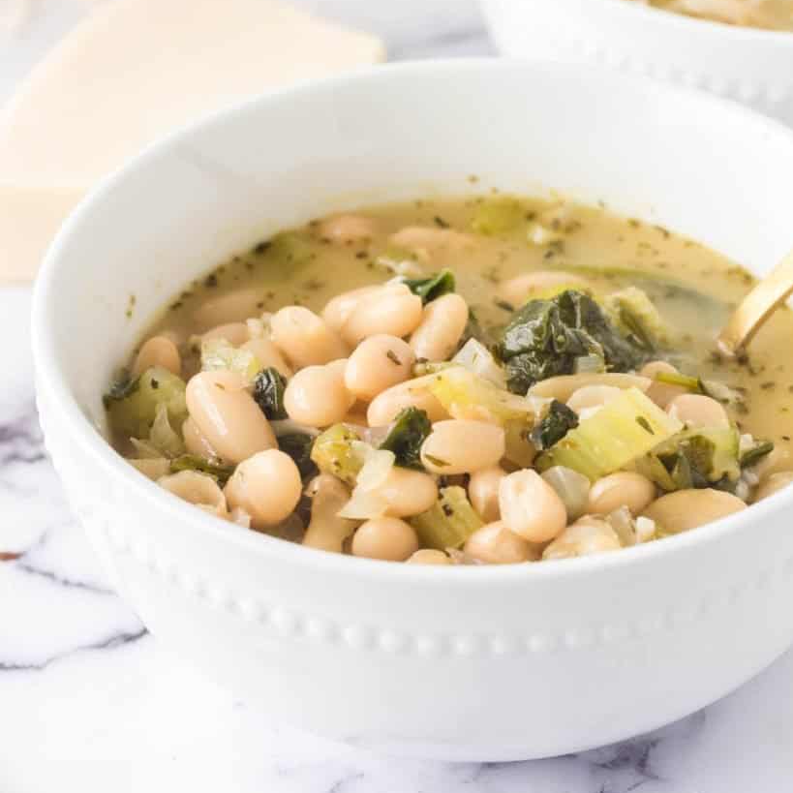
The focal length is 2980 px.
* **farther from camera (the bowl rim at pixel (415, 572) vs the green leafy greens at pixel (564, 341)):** The green leafy greens.
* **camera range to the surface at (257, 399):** 53.6cm.
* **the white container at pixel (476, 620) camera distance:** 46.4cm.
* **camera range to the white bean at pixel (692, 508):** 50.3cm.
